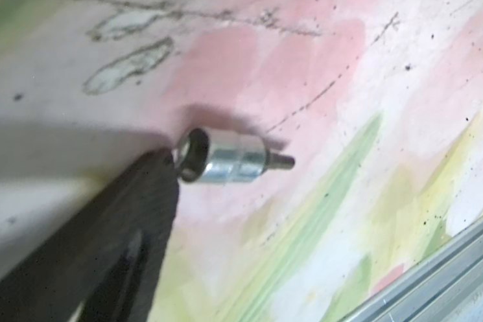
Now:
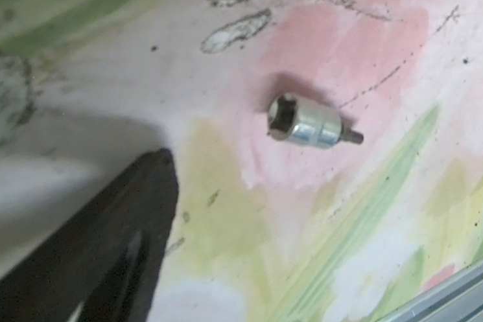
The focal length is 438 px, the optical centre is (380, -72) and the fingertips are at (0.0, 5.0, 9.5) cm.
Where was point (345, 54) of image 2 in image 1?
[269, 76]
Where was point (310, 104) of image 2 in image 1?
[227, 137]
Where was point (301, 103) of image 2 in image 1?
[214, 138]
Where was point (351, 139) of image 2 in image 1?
[279, 166]
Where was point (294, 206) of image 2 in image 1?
[219, 240]
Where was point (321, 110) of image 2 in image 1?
[241, 141]
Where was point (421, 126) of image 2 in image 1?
[362, 138]
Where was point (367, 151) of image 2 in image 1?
[301, 172]
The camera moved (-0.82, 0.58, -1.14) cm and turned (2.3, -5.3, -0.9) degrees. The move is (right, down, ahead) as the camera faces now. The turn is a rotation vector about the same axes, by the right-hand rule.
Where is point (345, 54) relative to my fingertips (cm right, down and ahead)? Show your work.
In image 1: (269, 76)
Lens distortion: small
Without the rotation = (269, 76) rotated by (-2.3, 5.3, 0.9) degrees = (308, 91)
Disparity in x = 308 - 345 = -37 px
Pixels from centre = 308 - 380 = -72 px
Depth = (focal length * move right - pixels from centre * move ahead) / disparity = (438 * (-0.82) - (-72) * (-1.14)) / (-37) = (-359.16 - 82.08) / (-37) = -441.24 / (-37) = 11.9 cm
Right of the camera ~ -1.0 cm
Down from the camera ~ 3.2 cm
Offset = (right, down, depth) - fingertips = (-1.0, 3.2, 11.9) - (0.0, 5.0, 9.5) = (-1.0, -1.8, 2.4) cm
Between the fingers? no
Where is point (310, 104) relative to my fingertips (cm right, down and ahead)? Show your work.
In image 1: (227, 137)
Lens distortion: small
Without the rotation = (227, 137) rotated by (-2.3, 5.3, 0.9) degrees = (265, 151)
Disparity in y = 151 - 104 = 47 px
Pixels from centre = 151 - (-72) = 223 px
Depth = (focal length * move down - pixels from centre * move ahead) / disparity = (438 * 0.58 - 223 * (-1.14)) / 47 = (254.04 - (-254.22)) / 47 = 508.26 / 47 = 10.8 cm
Right of the camera ~ -1.7 cm
Down from the camera ~ 4.1 cm
Offset = (right, down, depth) - fingertips = (-1.7, 4.1, 10.8) - (0.0, 5.0, 9.5) = (-1.7, -0.9, 1.3) cm
Between the fingers? no
